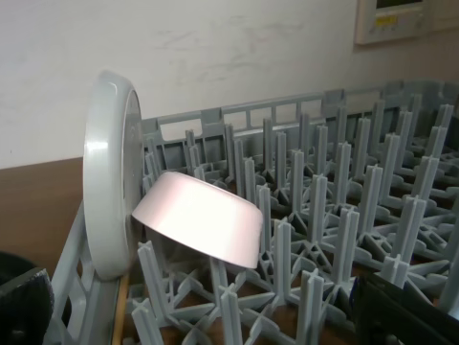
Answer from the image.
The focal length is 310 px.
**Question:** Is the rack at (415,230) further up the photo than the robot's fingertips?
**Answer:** Yes.

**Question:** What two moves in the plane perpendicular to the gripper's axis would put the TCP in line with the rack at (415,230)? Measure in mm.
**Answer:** Right: 184 mm; down: 82 mm.

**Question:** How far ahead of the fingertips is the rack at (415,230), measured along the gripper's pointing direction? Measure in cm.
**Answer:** 14.6 cm.

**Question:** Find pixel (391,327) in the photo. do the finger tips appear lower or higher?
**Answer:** Higher.

